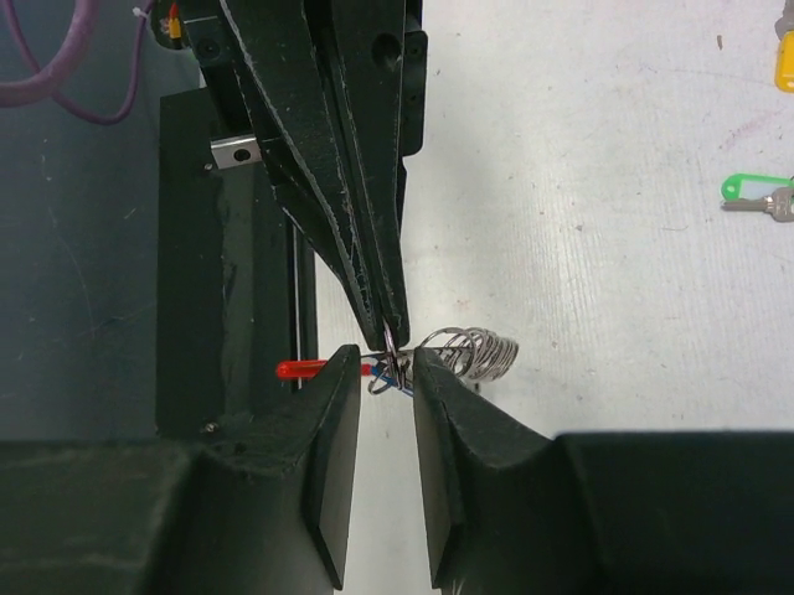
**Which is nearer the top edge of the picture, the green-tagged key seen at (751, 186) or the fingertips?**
the green-tagged key seen at (751, 186)

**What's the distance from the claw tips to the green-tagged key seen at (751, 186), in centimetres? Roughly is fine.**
36 cm

